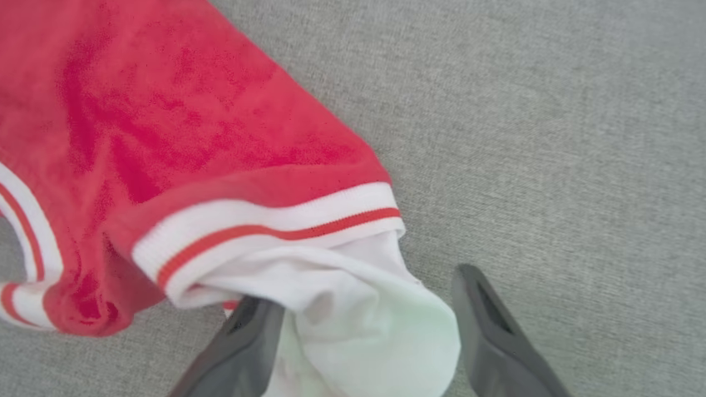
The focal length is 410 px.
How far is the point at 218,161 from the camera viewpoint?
14.5 cm

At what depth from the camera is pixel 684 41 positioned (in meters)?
0.202

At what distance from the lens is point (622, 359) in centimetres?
16.2

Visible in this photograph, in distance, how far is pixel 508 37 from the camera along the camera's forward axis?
194mm

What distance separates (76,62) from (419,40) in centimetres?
14.1

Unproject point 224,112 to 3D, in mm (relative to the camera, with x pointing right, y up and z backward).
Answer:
(-47, 31, -152)

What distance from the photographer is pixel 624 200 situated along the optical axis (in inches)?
6.95

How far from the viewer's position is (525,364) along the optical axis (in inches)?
2.92

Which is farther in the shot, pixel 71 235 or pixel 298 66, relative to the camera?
pixel 298 66

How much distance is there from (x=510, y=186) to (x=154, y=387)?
0.166m

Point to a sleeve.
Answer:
(361, 373)

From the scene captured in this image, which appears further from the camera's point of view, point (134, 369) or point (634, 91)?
point (634, 91)

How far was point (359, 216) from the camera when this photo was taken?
0.418 ft

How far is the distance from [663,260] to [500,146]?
0.083m

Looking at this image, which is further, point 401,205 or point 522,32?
point 522,32

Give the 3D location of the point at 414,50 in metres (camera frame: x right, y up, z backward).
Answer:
(0.028, 0.068, -0.190)

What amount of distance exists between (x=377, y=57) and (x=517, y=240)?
10.1cm

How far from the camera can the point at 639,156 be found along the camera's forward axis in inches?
7.15
